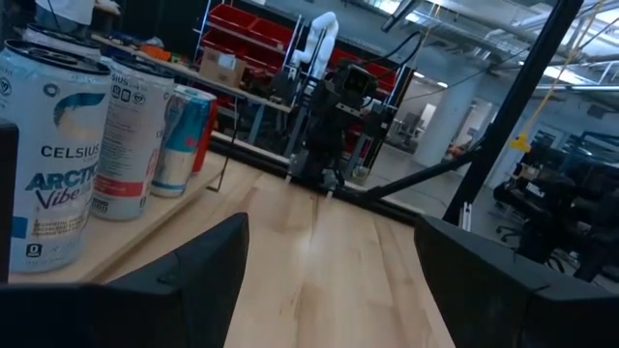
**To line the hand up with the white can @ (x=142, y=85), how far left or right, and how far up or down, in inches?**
Left 6.3 inches, then up 1.5 inches

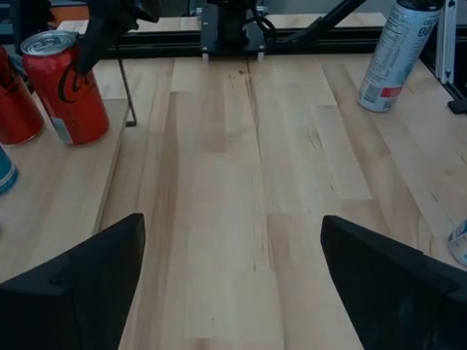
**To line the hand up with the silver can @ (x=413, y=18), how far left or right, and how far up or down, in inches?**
Right 9.4 inches, then up 4.3 inches

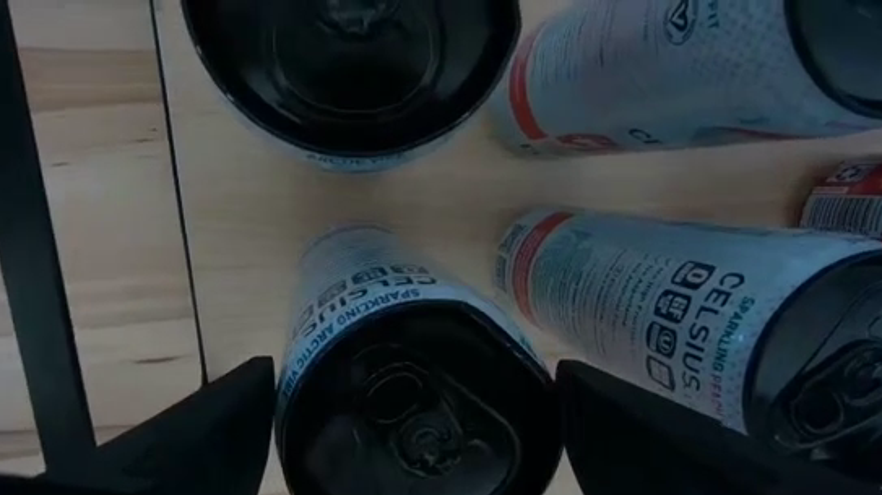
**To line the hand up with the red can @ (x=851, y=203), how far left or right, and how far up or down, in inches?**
Right 8.3 inches, then up 0.5 inches

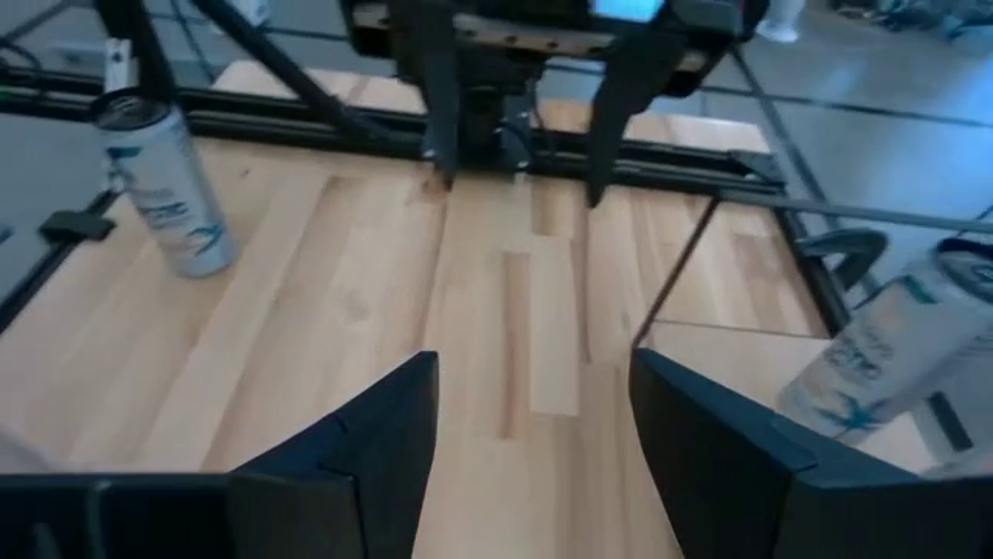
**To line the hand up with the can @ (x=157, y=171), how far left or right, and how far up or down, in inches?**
Left 10.1 inches, then up 0.1 inches

